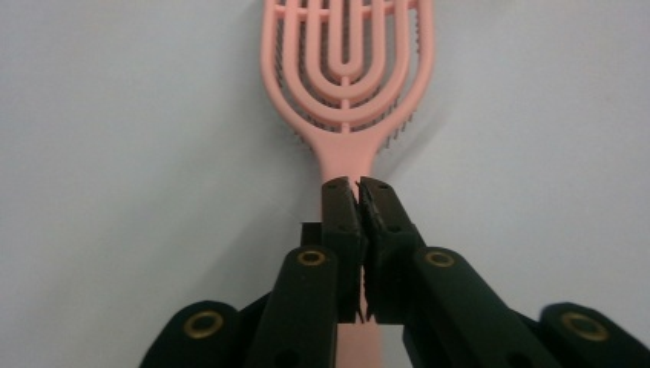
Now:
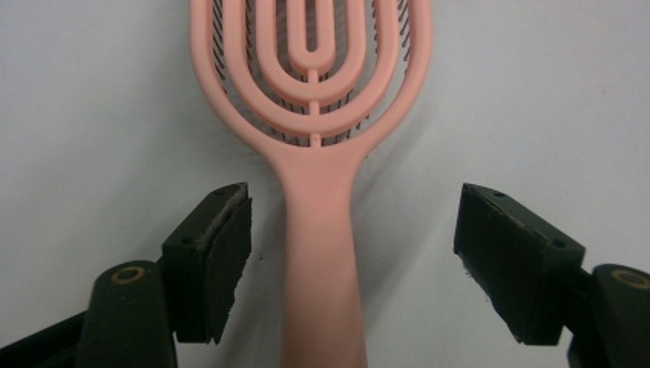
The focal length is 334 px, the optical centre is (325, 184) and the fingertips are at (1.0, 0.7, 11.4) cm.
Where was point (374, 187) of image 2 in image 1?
[395, 172]
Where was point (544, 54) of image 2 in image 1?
[551, 67]
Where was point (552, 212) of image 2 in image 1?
[554, 201]
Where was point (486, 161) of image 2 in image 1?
[493, 155]
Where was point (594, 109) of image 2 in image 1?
[597, 114]
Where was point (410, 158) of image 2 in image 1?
[425, 151]
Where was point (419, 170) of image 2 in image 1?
[433, 161]
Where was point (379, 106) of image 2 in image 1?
[395, 102]
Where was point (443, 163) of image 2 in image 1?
[454, 155]
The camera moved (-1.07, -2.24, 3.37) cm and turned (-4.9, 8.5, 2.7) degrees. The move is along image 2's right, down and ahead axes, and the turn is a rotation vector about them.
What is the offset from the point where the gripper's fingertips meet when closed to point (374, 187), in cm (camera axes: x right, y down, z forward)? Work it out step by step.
Match in image 1: (395, 172)
Lens distortion: small
With the camera's turn undone = (395, 172) rotated by (4.9, -8.5, -2.7) degrees = (343, 142)
Shift in y = 142 - 187 = -45 px
Pixels from centre = 142 - 184 = -42 px
Depth = (focal length * move down - pixels from centre * move ahead) / shift = (334 * (-2.24) - (-42) * 3.37) / (-45) = (-748.16 - (-141.54)) / (-45) = -606.62 / (-45) = 13.5 cm
Right of the camera = (x - centre x) * depth / focal length = (374 - 325) * 13.5 / 334 = 2.0 cm
Down from the camera = (y - centre y) * depth / focal length = (187 - 184) * 13.5 / 334 = 0.1 cm
Offset = (right, down, depth) - fingertips = (2.0, 0.1, 13.5) - (1.0, 0.7, 11.4) = (1.0, -0.6, 2.1) cm
Would closing now pinch that exact spot? no
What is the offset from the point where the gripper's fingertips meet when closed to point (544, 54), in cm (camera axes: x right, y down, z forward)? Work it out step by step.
Match in image 1: (551, 67)
Lens distortion: small
With the camera's turn undone = (551, 67) rotated by (4.9, -8.5, -2.7) degrees = (485, 36)
Shift in x = 485 - 544 = -59 px
Pixels from centre = 485 - 325 = 160 px
Depth = (focal length * move right - pixels from centre * move ahead) / shift = (334 * (-1.07) - 160 * 3.37) / (-59) = (-357.38 - 539.2) / (-59) = -896.58 / (-59) = 15.2 cm
Right of the camera: about 10.1 cm
Down from the camera: about -6.0 cm
Offset = (right, down, depth) - fingertips = (10.1, -6.0, 15.2) - (1.0, 0.7, 11.4) = (9.1, -6.7, 3.8) cm
Would closing now pinch that exact spot? no
